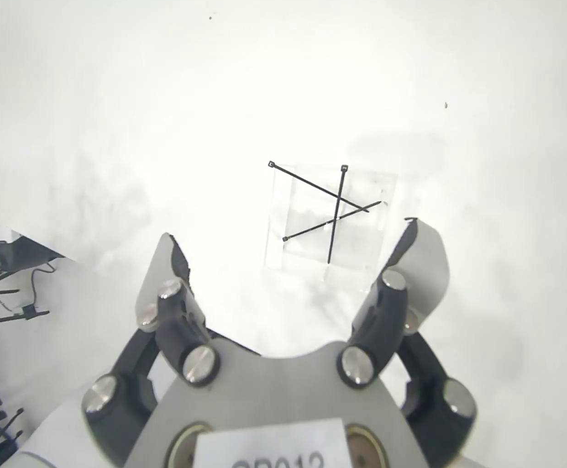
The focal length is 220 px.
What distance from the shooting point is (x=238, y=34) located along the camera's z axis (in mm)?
198

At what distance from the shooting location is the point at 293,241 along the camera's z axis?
0.220 metres

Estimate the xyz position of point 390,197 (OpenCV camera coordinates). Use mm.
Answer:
(96, -33, 179)

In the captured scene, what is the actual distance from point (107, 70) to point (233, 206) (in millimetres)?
265

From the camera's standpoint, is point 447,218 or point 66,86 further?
point 66,86

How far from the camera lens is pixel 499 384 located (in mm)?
179

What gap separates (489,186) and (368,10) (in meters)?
0.170

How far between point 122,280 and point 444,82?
1.526 feet

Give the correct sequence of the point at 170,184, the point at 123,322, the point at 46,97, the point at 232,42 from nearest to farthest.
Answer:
the point at 232,42 → the point at 170,184 → the point at 46,97 → the point at 123,322

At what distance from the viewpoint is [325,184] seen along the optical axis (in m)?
0.197

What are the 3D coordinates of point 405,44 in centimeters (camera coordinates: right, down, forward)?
(9.7, -15.1, 15.3)

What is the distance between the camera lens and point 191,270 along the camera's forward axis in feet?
0.916

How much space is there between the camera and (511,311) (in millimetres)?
164

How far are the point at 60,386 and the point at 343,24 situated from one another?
11.749 ft

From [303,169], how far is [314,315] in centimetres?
15.6

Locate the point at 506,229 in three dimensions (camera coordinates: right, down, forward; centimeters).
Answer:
(17.2, -0.4, 15.5)

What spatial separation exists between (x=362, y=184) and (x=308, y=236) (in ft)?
0.235

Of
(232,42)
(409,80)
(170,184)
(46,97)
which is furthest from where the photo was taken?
(46,97)

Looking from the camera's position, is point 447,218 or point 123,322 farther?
point 123,322

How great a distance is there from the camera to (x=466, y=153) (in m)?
0.154

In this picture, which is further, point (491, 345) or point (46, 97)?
point (46, 97)

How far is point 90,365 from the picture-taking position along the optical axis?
6.200 feet

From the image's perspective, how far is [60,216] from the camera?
36.9 centimetres
